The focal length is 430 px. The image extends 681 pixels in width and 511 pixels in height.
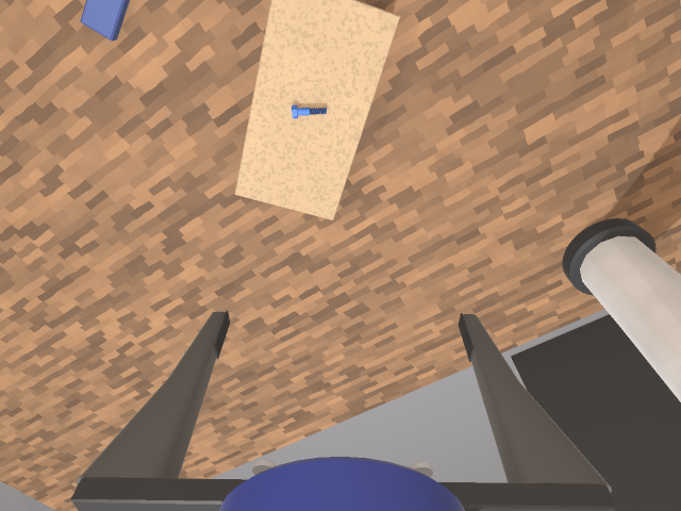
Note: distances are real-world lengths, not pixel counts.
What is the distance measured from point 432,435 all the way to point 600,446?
2.318ft

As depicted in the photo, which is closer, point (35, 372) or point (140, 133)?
point (140, 133)

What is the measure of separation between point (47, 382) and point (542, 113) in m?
0.675

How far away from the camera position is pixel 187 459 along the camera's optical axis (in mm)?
667

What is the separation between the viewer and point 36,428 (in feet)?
2.040

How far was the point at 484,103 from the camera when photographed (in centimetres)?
39.0

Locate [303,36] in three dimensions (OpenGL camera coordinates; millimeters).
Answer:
(-27, 162, -317)

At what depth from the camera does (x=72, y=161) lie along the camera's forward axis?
413mm

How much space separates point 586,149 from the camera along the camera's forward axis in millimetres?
415

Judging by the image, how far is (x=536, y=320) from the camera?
0.529m

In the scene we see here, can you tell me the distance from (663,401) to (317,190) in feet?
4.034

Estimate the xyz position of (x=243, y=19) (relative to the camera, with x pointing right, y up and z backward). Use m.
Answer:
(-0.080, 0.193, -0.352)

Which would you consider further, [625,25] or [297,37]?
[625,25]

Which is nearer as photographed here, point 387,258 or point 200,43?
point 200,43

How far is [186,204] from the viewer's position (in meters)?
0.439

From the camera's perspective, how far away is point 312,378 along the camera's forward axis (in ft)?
1.890

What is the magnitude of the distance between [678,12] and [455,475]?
1926mm
